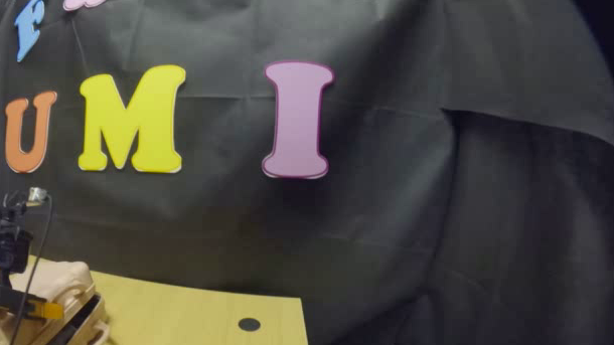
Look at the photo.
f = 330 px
Estimate how far from the lens the surface at (339, 47) is. (in centimeters) Roughly is fine.
Answer: 81 centimetres
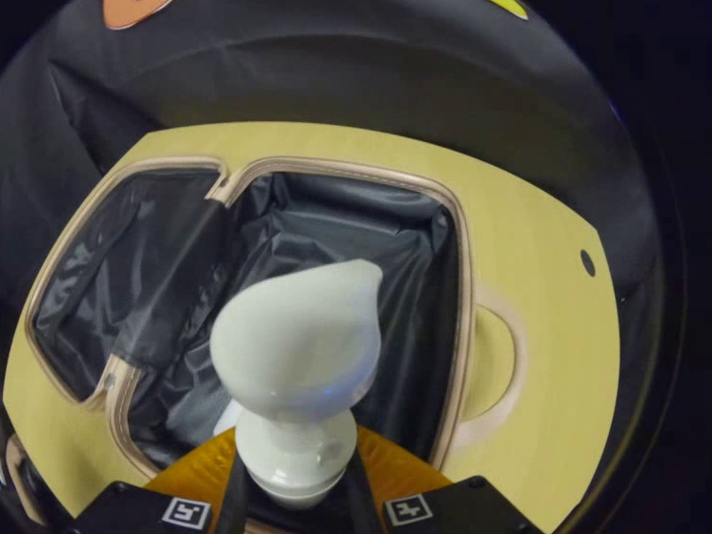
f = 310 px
Estimate how far from the lens the desk near (541, 324) is. (in centimeters) Roughly is fine.
Answer: 31 centimetres
